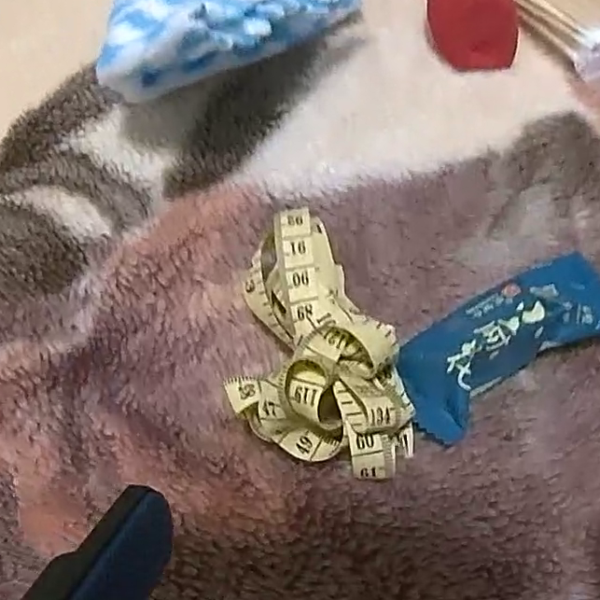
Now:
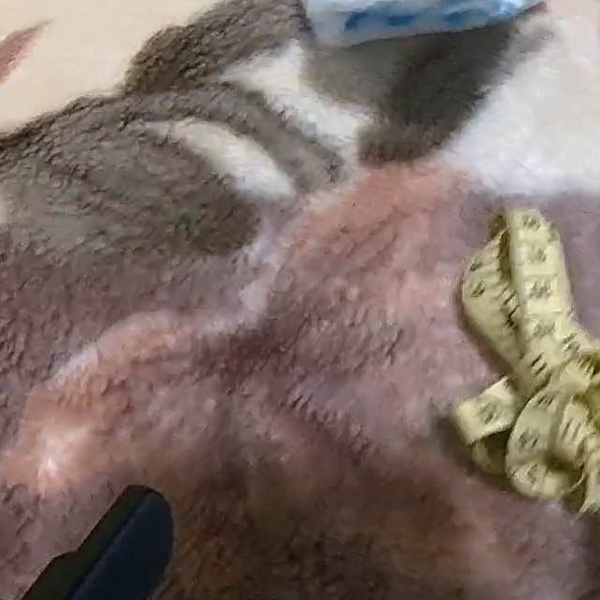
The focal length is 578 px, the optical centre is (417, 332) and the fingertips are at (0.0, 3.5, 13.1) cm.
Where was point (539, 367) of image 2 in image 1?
[299, 347]
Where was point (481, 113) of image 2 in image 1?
[276, 133]
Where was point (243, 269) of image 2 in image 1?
[74, 300]
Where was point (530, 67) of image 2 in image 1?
[334, 79]
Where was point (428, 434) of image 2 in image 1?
[226, 417]
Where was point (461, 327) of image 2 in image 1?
[254, 322]
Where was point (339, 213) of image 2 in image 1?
[146, 243]
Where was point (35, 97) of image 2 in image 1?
out of view
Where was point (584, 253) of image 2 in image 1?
[379, 238]
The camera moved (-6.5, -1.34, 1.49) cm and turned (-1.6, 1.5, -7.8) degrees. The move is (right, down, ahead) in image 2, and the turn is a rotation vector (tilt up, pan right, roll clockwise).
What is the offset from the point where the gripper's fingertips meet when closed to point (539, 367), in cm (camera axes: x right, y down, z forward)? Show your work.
In image 1: (299, 347)
Lens distortion: small
Corrected for the turn = (299, 347) rotated by (1.6, -1.5, 7.8) degrees = (283, 314)
Shift in x = 283 - 539 = -256 px
Pixels from centre = 283 - 417 = -134 px
Depth = (focal length * move right - pixels from centre * move ahead) / shift = (578 * (-6.5) - (-134) * 1.49) / (-256) = (-3757 - (-199.66)) / (-256) = -3557.34 / (-256) = 13.9 cm
Right of the camera = (x - centre x) * depth / focal length = (539 - 417) * 13.9 / 578 = 2.9 cm
Down from the camera = (y - centre y) * depth / focal length = (367 - 332) * 13.9 / 578 = 0.8 cm
From the fingertips = (right, down, depth) - fingertips = (2.9, 0.8, 13.9) - (0.0, 3.5, 13.1) = (2.9, -2.7, 0.8) cm
Between the fingers? no
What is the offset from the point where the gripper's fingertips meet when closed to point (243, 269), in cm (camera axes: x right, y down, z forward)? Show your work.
In image 1: (74, 300)
Lens distortion: too large to triangulate
Depth by eye ≈ 13.9 cm
Right of the camera ≈ -4.4 cm
Down from the camera ≈ -1.6 cm
From the fingertips = (right, down, depth) - fingertips = (-4.4, -1.6, 13.9) - (0.0, 3.5, 13.1) = (-4.4, -5.1, 0.8) cm
Between the fingers? no
